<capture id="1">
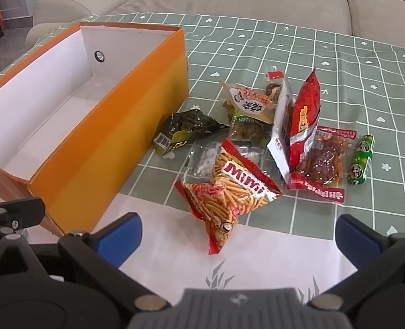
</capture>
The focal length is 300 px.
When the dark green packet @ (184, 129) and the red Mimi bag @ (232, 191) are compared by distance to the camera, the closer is the red Mimi bag.
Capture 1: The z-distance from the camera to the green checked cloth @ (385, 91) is 46 centimetres.
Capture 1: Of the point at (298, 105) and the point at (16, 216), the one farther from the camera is the point at (298, 105).
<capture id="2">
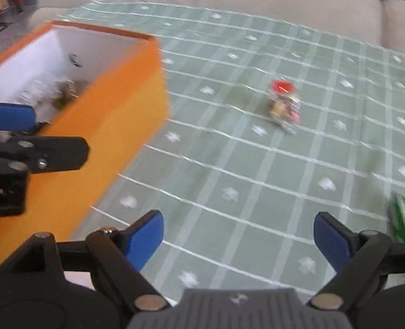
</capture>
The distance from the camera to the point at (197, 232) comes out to 29 centimetres.
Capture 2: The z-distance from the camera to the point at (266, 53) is 48 centimetres.
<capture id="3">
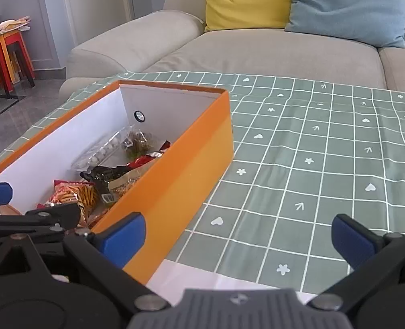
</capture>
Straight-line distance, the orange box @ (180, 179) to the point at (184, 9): 122 centimetres.
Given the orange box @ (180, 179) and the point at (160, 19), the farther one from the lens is the point at (160, 19).
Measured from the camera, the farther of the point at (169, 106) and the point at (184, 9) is the point at (184, 9).
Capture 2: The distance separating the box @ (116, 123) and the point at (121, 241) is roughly 22 centimetres.
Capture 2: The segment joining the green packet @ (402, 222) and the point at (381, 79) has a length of 28 centimetres.
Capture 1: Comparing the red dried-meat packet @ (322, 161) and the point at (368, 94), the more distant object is the point at (368, 94).
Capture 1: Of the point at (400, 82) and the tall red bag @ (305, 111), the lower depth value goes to the tall red bag @ (305, 111).
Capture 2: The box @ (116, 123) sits 30 centimetres from the camera.
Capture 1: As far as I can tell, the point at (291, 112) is 37 centimetres from the camera.
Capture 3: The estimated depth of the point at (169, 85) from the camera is 46 centimetres.
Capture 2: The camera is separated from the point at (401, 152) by 32 centimetres.
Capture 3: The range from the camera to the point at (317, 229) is 34 centimetres.
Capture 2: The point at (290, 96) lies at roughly 34 centimetres from the camera.
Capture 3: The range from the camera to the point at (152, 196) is 30 centimetres.
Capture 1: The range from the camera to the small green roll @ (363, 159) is 34 centimetres.
